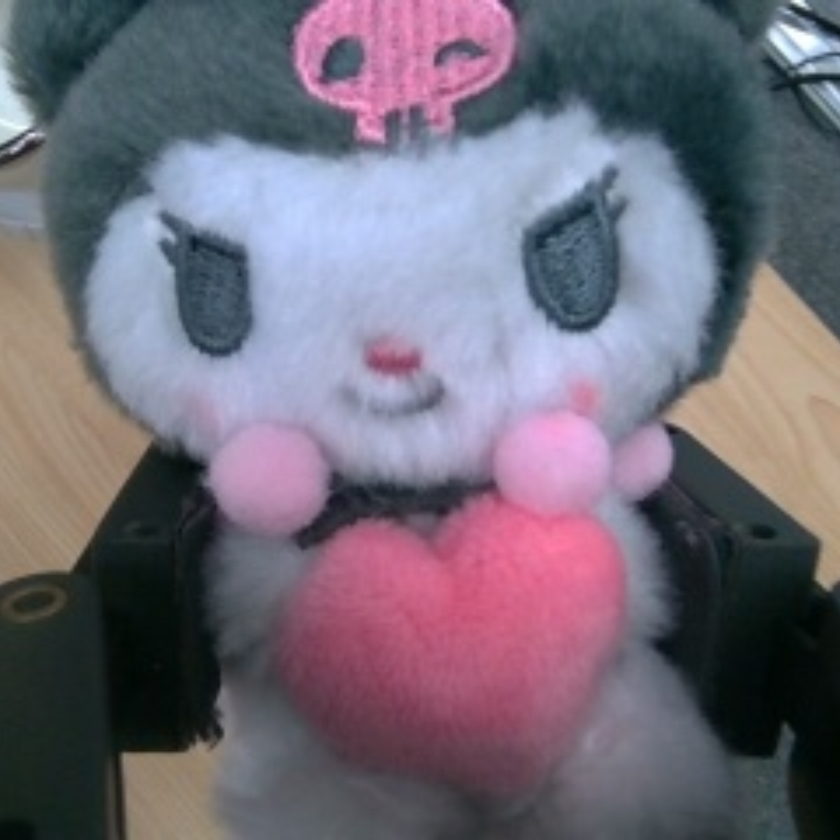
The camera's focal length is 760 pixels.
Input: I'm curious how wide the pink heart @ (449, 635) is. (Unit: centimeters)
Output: 2.8 centimeters.
